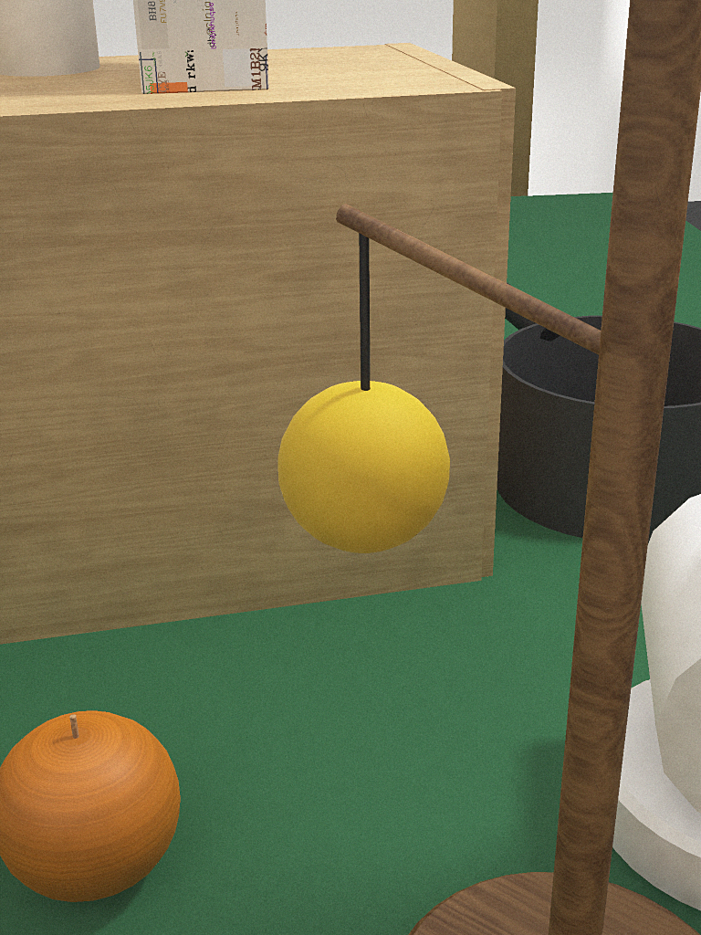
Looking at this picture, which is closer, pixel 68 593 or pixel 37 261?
pixel 37 261

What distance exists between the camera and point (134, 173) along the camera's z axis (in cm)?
54.8

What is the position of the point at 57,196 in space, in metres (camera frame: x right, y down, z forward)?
(-0.139, -0.128, 0.545)

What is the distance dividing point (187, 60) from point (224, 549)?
0.854ft

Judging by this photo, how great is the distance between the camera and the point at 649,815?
0.470 metres

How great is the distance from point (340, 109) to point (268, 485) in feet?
0.671

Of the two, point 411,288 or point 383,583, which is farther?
point 383,583

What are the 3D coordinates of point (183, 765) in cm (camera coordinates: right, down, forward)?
(-8.1, 14.3, 55.2)

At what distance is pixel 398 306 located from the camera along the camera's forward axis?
607 mm

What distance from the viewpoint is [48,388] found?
0.585 metres

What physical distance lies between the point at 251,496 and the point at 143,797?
217 millimetres

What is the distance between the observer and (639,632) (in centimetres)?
64.5

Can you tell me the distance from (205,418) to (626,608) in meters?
0.330

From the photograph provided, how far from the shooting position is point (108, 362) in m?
0.586

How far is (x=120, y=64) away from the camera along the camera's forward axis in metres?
0.680

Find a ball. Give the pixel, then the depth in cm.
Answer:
(363, 467), 35.1 cm

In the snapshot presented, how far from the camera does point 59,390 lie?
587 mm

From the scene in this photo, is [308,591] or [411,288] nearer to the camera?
[411,288]
